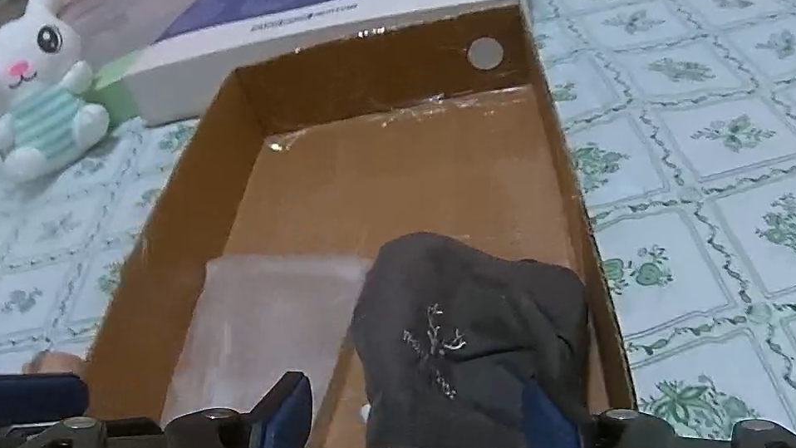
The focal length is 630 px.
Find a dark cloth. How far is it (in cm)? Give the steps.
Location: (469, 345)
Edge pixels: (350, 338), (587, 386)
Span in pixels = sqrt((587 - 350)^2 + (386 - 338)^2) = 242 px
True span ≈ 9.1 cm
Distance = focal length * true span / span in pixels = 630 * 9.1 / 242 = 23.7 cm
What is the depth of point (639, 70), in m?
0.42
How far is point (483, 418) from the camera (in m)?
0.20
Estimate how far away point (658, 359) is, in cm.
25.2
